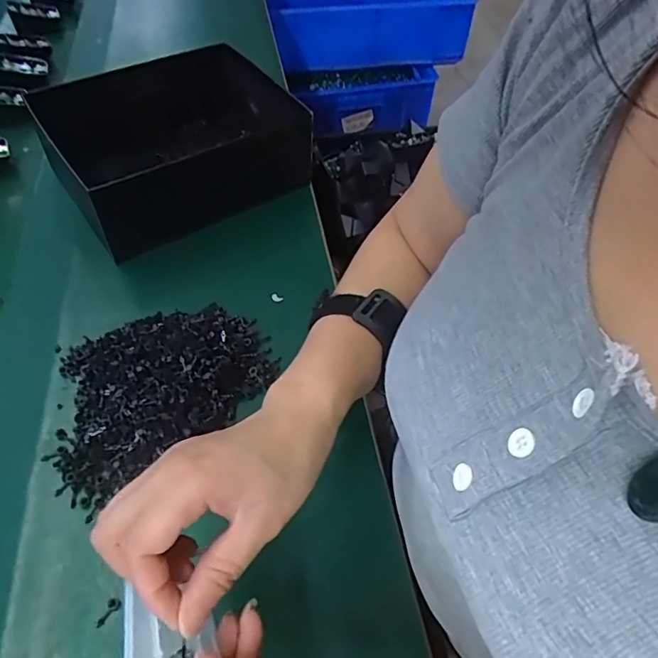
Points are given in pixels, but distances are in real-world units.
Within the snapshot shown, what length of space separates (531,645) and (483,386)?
3.86 inches

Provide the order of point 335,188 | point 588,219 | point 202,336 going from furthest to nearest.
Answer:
point 335,188 > point 202,336 > point 588,219

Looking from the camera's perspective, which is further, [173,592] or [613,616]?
[173,592]

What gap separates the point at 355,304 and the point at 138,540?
0.614 feet

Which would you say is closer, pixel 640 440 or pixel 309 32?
pixel 640 440

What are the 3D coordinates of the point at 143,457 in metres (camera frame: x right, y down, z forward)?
(-0.132, 0.092, 0.369)

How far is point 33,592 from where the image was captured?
0.318 metres

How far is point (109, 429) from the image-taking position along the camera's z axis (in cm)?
37.9

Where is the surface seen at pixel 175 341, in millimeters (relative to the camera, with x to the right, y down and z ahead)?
(-123, 10, 416)

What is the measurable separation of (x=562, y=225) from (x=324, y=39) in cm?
106.7

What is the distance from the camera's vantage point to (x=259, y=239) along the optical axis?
1.933ft

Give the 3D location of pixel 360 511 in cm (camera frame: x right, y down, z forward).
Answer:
(2.1, 12.1, 34.4)

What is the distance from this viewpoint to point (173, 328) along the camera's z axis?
0.422m

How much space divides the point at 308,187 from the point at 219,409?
295 millimetres

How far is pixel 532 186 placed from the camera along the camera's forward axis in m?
0.218

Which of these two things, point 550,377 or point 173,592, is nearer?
point 550,377

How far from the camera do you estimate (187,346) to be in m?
0.413

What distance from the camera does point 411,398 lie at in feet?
0.844

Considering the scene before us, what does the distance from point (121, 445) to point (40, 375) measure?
30.2 centimetres

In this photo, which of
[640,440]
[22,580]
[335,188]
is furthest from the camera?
[335,188]

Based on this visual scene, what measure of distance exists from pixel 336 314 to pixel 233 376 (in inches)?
4.59

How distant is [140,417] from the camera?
385mm

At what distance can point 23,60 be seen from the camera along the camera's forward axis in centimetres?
64.4
